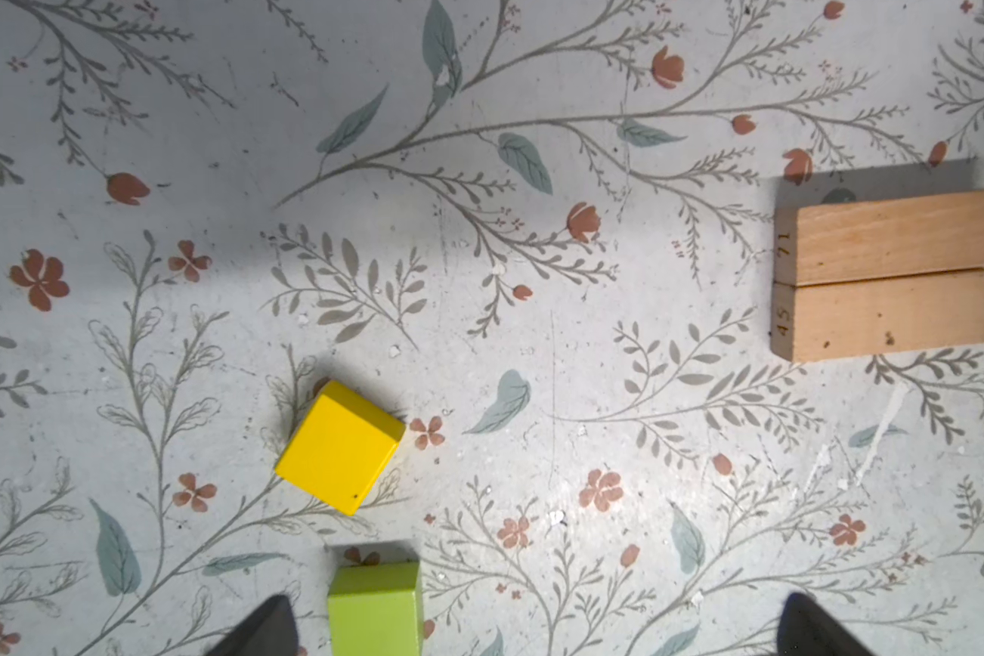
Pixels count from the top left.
State whether the fingertips appear to the right or left of the lime-green cube at 376,602 in the image.
Answer: Right.
Looking at the image, are the gripper's fingertips to the left or to the right of the yellow cube at 346,438?
Answer: Right.
in the photo, does the yellow cube at 346,438 have to go down or up to get to the lime-green cube at 376,602?
Answer: Down.
Moving forward 0.09 m, would the gripper's fingertips stop short of the lime-green cube at 376,602?
Answer: Nope.
